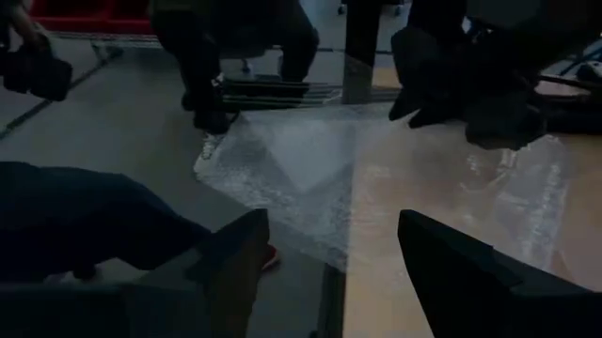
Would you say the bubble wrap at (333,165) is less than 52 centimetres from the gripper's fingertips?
Yes.

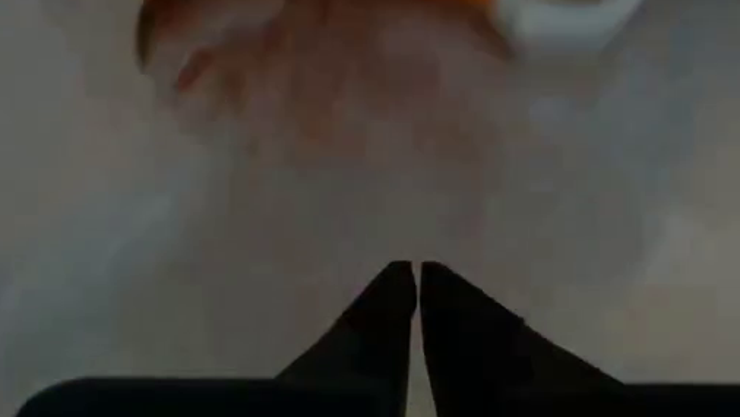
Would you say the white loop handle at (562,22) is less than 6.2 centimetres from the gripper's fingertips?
No.

